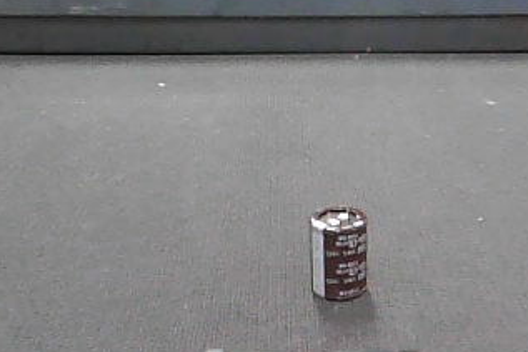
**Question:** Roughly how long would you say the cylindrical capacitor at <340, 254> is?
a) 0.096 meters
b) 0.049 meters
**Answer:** b

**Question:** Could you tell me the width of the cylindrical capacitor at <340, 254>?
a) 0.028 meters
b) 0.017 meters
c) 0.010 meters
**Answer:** a

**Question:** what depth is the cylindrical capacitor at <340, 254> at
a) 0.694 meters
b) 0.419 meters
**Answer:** b

